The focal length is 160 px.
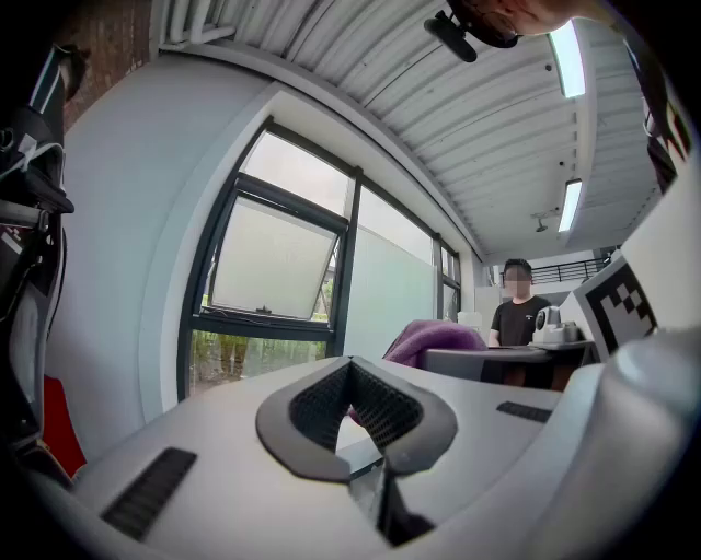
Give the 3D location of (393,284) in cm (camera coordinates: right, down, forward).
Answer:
(45.6, 7.1, 165.5)

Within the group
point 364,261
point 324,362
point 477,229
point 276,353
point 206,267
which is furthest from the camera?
point 477,229

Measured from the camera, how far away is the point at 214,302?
2.983ft

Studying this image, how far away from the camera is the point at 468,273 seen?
274.1 centimetres

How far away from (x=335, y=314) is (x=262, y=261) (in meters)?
0.62

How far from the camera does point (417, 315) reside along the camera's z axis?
74.37 inches

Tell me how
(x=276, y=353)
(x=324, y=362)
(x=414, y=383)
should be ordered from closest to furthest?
(x=414, y=383) → (x=324, y=362) → (x=276, y=353)

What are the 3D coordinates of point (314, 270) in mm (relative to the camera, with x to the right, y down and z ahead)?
(-272, -58, 1297)

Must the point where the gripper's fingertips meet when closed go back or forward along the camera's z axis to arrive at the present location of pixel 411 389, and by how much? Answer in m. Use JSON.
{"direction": "back", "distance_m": 0.047}

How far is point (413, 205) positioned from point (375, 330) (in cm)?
158.3

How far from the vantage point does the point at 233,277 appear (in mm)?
974

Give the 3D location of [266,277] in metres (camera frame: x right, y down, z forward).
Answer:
(-0.582, -0.005, 1.099)

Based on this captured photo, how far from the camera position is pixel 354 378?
3.75 inches

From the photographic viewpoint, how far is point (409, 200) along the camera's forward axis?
183.9cm

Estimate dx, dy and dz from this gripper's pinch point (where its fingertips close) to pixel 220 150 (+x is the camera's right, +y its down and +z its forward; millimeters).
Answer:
(-568, -612, 393)

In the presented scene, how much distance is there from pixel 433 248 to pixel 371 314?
1.68m

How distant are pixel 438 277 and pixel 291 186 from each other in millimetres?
2212

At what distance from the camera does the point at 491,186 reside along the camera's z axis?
1590mm

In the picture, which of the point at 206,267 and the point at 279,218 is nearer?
the point at 206,267

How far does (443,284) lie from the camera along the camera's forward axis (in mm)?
2288

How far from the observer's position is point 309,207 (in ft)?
3.52

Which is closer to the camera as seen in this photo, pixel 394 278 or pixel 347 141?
pixel 347 141

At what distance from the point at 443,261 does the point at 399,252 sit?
4.109 feet

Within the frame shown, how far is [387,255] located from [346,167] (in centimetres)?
95.1

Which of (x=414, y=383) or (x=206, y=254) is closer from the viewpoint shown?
(x=414, y=383)

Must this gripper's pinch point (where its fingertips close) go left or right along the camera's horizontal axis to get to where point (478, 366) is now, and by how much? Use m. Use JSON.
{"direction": "right", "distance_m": 0.079}

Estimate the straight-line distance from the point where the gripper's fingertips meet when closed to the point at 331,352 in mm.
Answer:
1072
